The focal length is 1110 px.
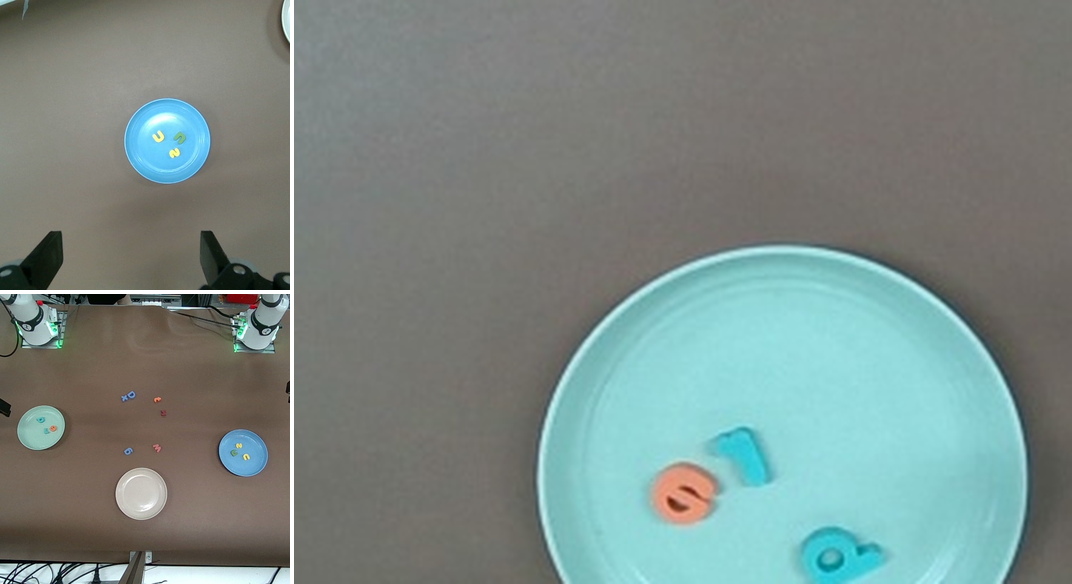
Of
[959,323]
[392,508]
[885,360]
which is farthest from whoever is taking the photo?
[392,508]

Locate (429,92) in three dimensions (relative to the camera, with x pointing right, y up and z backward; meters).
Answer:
(-0.101, 0.081, -0.464)

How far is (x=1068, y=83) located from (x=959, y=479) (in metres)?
0.169

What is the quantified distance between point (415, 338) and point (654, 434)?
4.30 inches

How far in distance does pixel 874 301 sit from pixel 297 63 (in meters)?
0.252

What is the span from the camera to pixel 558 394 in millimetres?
446

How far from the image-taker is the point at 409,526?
49.6 centimetres

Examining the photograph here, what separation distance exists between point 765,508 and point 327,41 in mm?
263

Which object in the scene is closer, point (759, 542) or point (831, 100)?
point (831, 100)

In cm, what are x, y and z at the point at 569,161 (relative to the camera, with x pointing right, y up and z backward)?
(-4.5, 5.3, -46.1)

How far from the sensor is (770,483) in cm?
46.7

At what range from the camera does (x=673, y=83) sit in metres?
0.450

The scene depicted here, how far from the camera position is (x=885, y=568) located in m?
0.466

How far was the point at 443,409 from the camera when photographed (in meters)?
0.485

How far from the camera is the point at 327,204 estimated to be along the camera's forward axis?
1.567 feet

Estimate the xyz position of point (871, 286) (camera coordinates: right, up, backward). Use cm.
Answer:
(7.5, 0.2, -43.6)

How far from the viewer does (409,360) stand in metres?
0.484

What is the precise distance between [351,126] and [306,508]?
167 mm

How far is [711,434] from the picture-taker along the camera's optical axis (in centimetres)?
46.7

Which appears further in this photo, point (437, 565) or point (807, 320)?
point (437, 565)

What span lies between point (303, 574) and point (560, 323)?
0.539ft

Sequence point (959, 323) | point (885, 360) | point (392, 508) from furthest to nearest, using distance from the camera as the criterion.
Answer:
point (392, 508)
point (885, 360)
point (959, 323)
